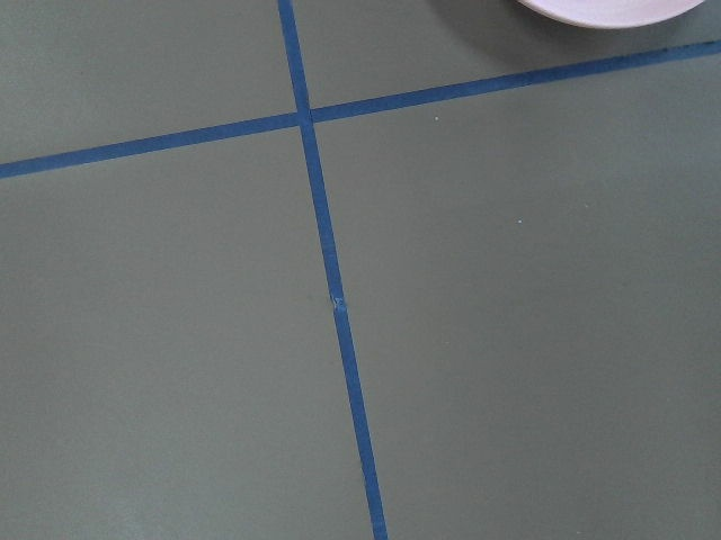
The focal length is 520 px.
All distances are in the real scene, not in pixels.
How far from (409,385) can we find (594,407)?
0.451 ft

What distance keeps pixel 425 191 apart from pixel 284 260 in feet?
0.369

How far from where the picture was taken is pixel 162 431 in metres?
0.380

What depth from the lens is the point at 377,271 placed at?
0.378m

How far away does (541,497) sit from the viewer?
38.7 centimetres

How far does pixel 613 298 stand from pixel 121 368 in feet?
1.182

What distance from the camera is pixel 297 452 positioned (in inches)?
15.06

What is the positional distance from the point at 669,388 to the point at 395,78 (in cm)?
30.3

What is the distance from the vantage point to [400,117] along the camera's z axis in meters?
0.374

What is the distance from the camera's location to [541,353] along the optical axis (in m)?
0.383

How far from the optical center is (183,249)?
375 millimetres

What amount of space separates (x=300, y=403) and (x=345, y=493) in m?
0.075

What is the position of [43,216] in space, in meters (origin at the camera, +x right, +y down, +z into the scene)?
(-0.226, -0.040, 0.372)

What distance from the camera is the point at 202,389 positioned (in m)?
0.379

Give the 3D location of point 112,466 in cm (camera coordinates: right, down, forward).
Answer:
(-18.1, 14.1, 38.0)

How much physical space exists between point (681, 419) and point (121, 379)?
411mm

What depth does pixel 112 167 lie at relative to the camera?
0.371 m

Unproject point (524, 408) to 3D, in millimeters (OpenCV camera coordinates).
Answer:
(120, 100, 384)
